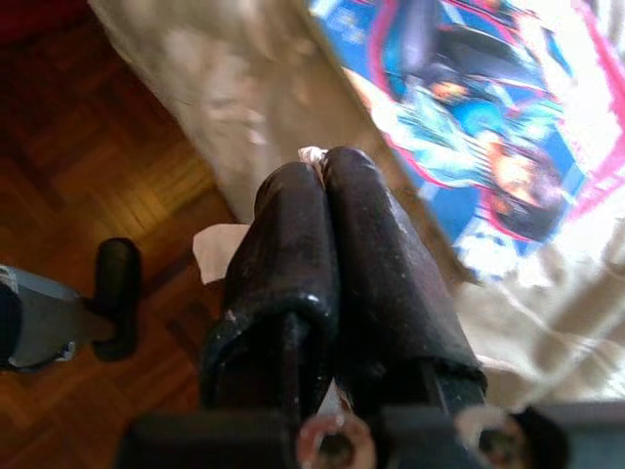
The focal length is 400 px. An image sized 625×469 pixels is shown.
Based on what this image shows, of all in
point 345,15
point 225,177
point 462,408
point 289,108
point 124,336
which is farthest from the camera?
point 124,336

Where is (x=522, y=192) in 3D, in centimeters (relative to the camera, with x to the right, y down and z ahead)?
(12.4, -2.2, 22.8)

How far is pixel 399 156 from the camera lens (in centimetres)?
22.6

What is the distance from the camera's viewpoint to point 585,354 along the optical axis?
25.0cm

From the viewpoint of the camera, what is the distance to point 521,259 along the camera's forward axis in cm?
23.0

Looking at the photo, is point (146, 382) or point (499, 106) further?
point (146, 382)

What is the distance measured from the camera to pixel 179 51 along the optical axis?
26.4cm

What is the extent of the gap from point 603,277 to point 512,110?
0.384 feet

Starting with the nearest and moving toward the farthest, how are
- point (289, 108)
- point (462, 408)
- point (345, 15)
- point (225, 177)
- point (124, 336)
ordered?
point (462, 408) < point (345, 15) < point (289, 108) < point (225, 177) < point (124, 336)

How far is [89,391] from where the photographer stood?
671 mm

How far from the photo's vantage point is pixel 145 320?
2.206 feet

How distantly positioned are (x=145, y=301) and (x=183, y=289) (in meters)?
0.07

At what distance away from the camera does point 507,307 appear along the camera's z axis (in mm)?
244

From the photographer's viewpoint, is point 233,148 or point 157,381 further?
point 157,381

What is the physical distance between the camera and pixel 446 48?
0.736 ft

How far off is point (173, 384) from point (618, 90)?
2.288 feet

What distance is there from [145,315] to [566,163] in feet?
2.13

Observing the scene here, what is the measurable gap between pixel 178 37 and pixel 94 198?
512 millimetres

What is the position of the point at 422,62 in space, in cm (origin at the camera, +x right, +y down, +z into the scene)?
(6.4, -9.6, 22.4)

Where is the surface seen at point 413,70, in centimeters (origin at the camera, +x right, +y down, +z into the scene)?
(5.9, -9.1, 22.4)

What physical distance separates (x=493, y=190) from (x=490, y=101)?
52 mm

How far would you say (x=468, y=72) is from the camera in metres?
0.23
